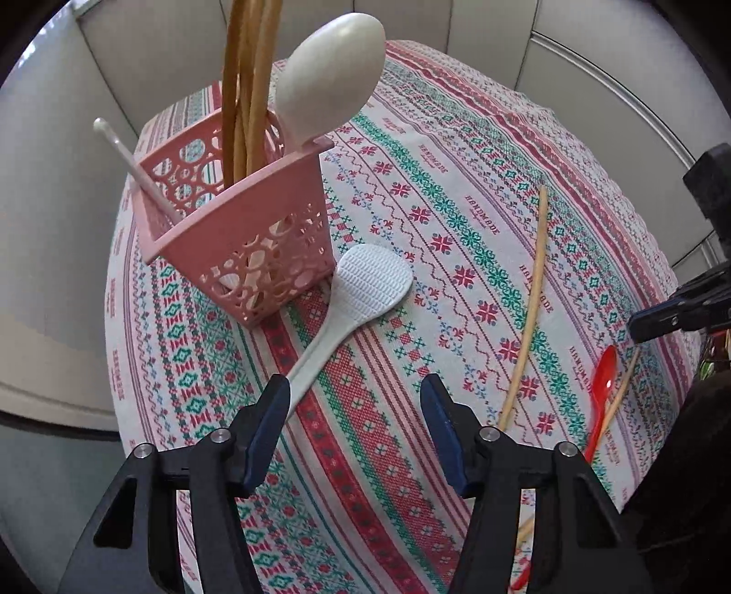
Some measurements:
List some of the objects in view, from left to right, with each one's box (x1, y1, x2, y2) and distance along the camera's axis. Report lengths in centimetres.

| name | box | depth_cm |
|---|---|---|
| pink plastic basket | [133, 110, 335, 328] | 10.8 |
| white rice paddle | [287, 244, 413, 418] | 16.9 |

